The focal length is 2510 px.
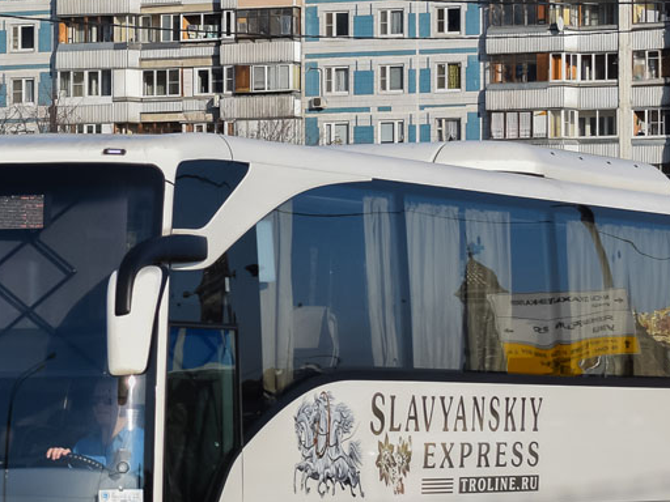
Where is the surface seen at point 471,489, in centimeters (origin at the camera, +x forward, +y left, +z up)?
(1286, -70, -122)

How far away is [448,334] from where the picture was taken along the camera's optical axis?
503 inches

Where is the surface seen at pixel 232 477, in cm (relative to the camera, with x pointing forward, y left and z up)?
(1081, 44, -98)

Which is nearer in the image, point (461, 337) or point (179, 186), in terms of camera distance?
point (179, 186)

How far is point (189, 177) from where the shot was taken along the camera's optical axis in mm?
10879

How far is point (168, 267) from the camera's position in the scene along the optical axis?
34.7 feet

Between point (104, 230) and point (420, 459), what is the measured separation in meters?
2.54

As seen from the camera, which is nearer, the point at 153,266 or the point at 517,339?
the point at 153,266

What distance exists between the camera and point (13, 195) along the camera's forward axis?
10816 mm

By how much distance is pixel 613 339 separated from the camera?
14.4 meters

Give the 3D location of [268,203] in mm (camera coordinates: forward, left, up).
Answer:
(11420, 301, 217)

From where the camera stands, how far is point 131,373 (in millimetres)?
9858

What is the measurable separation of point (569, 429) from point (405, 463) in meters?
1.73

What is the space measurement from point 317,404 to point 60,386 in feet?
5.20

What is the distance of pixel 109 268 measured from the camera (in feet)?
34.8

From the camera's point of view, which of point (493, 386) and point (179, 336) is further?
point (493, 386)

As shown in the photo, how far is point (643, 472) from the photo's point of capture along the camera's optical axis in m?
14.5

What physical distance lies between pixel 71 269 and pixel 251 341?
96cm

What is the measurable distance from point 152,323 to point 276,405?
1.36 m

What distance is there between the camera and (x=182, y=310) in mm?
10681

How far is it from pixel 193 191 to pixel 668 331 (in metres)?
4.92
